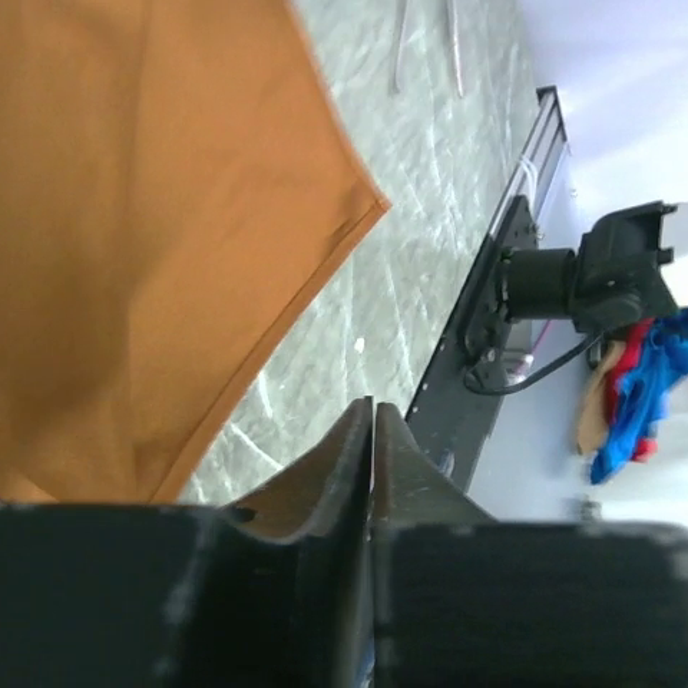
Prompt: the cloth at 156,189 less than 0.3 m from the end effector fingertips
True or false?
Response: True.

